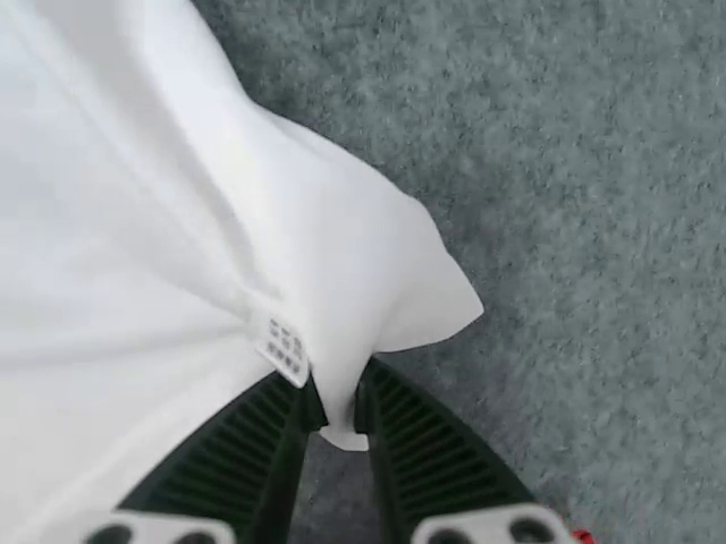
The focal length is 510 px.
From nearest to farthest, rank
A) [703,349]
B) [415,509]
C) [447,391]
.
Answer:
[415,509] < [447,391] < [703,349]

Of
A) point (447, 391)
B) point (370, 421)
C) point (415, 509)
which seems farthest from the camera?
point (447, 391)

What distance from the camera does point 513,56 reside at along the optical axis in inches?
7.43

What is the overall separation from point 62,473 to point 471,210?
0.15m

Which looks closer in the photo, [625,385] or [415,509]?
[415,509]

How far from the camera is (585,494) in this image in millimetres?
242

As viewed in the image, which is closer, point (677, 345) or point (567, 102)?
point (567, 102)

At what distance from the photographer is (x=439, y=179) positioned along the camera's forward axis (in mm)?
182

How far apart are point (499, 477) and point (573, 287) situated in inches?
5.85

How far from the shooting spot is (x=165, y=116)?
0.12m

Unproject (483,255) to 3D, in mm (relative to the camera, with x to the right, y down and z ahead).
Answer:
(42, -6, 195)

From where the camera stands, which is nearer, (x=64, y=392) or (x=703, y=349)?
(x=64, y=392)

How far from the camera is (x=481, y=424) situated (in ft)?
0.68

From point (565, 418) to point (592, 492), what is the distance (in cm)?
4.6

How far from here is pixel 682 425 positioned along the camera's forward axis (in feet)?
0.88

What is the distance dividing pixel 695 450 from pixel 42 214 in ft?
1.03

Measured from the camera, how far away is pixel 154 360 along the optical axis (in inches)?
5.31

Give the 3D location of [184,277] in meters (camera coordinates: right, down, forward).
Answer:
(-0.049, 0.001, 0.132)

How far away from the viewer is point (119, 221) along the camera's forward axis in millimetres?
127

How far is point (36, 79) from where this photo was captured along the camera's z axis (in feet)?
0.39

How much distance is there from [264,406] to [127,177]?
6.6 centimetres

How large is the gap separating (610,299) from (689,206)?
0.208 ft

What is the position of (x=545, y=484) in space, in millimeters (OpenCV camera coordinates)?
(76, 95, 229)
